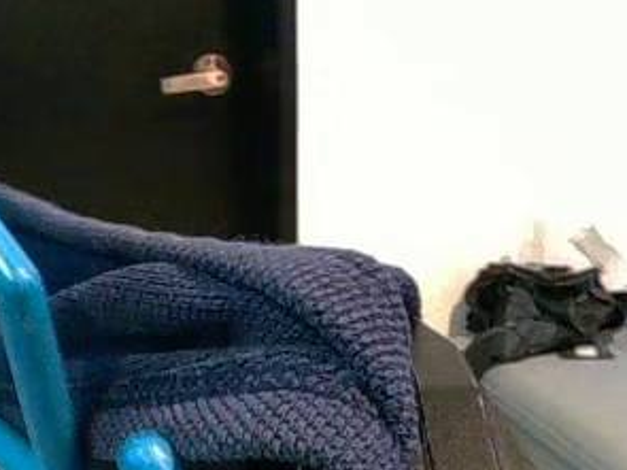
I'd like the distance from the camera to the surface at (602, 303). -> About 1.401 metres from the camera.
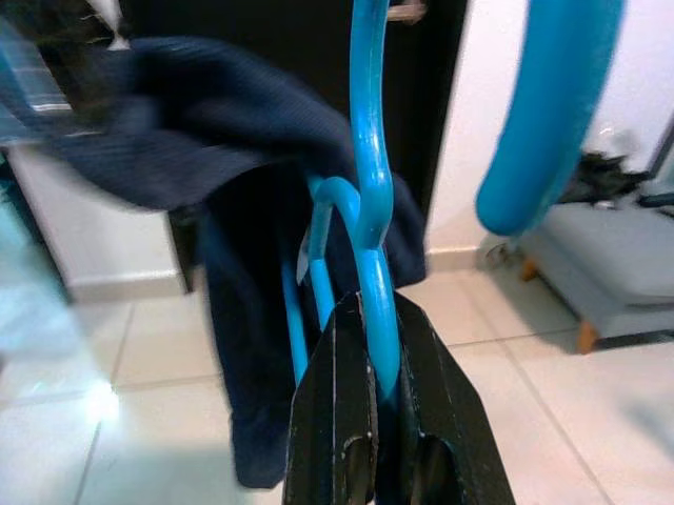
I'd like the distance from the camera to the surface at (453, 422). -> About 0.065 metres from the camera.
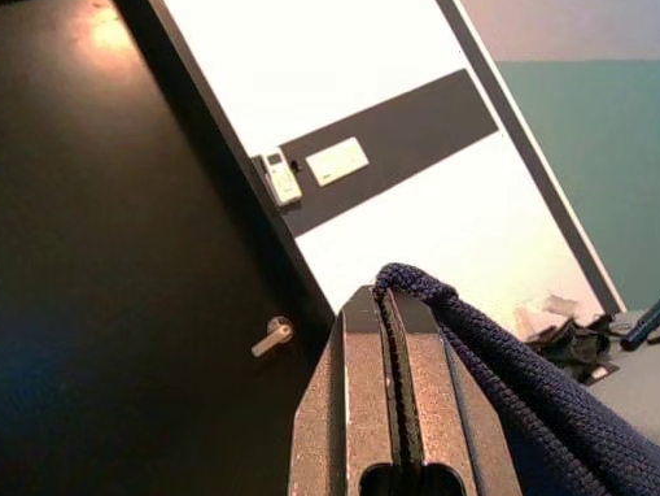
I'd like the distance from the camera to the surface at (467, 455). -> About 0.068 metres from the camera.
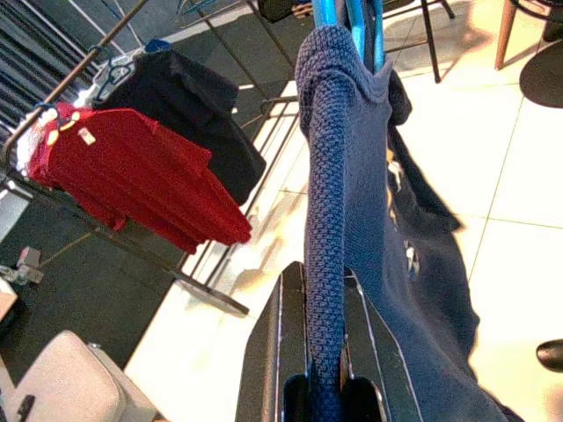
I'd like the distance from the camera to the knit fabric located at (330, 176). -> About 0.077 metres from the camera.
